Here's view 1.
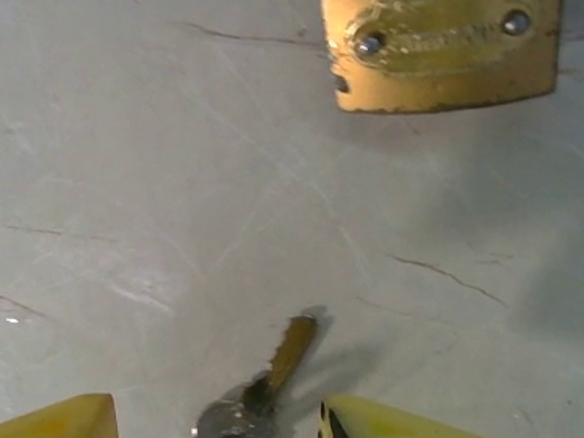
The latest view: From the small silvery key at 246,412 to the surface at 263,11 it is 7 cm.
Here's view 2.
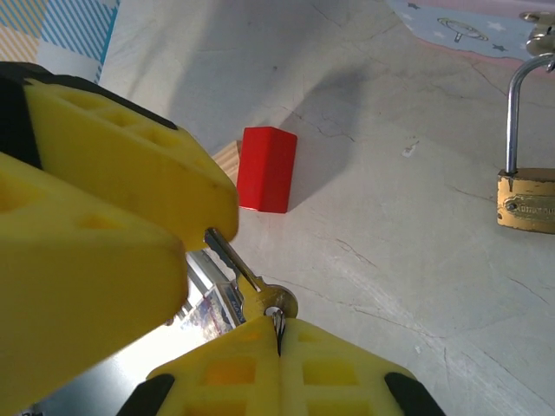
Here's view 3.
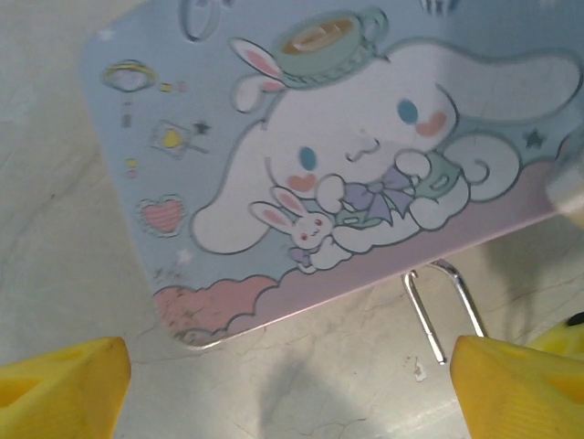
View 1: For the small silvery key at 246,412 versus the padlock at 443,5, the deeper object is the small silvery key.
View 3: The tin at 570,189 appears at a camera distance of 7 cm.
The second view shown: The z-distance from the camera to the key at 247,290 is 9 cm.
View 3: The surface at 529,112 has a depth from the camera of 10 cm.
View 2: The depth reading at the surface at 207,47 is 34 cm.
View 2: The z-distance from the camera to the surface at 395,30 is 21 cm.
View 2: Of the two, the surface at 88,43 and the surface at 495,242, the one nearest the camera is the surface at 495,242.
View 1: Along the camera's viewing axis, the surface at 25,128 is 11 cm out.
